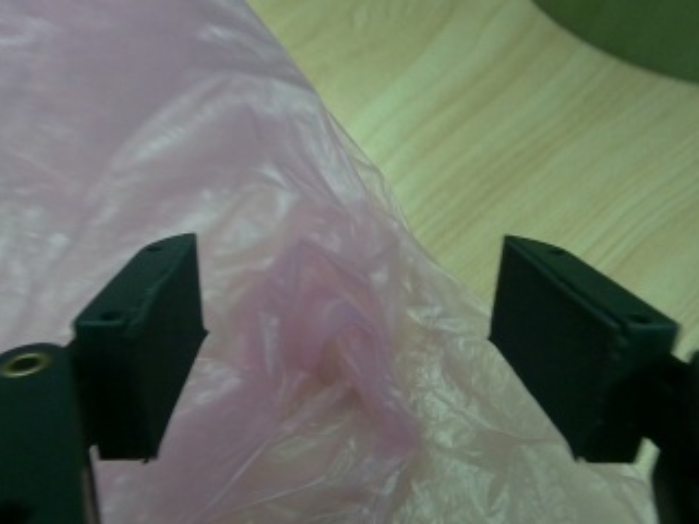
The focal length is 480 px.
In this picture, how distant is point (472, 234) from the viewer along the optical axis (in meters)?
0.158

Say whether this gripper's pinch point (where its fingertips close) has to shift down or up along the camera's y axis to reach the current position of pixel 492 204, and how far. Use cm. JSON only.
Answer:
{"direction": "up", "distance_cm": 2.7}

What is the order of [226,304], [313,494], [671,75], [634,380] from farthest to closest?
[671,75]
[226,304]
[313,494]
[634,380]

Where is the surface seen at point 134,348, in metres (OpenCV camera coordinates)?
(-0.032, 0.013, 0.067)

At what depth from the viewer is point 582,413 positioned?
80 mm

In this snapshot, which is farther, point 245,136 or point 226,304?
point 245,136

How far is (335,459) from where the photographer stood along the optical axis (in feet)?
0.396

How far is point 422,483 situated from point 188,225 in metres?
0.102

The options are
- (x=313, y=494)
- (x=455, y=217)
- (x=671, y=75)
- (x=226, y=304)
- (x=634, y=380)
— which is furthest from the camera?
(x=671, y=75)

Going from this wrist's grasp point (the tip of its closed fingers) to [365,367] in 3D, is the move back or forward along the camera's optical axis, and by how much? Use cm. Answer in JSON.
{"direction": "forward", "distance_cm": 1.9}

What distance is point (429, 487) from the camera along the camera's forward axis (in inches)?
4.71

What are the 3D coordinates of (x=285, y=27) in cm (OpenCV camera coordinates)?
(-2.8, -10.2, 20.3)

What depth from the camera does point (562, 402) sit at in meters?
0.085

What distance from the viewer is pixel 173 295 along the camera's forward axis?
0.274ft

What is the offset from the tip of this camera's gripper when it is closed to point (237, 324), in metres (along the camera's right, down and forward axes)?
(-0.033, 0.011, 0.022)

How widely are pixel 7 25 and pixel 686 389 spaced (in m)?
0.257

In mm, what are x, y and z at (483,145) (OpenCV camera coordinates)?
(48, -43, 177)

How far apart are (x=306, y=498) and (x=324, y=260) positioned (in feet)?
0.220

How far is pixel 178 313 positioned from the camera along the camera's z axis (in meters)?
0.086

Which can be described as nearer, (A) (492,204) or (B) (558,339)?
(B) (558,339)

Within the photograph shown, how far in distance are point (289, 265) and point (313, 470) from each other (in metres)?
0.059

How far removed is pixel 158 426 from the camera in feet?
0.249

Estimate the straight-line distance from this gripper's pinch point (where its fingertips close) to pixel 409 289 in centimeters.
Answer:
3.7

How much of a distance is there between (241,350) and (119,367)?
0.065 metres

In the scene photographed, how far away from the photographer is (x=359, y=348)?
0.445ft

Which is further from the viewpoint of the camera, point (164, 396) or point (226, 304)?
point (226, 304)

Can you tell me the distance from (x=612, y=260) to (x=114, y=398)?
0.489 feet
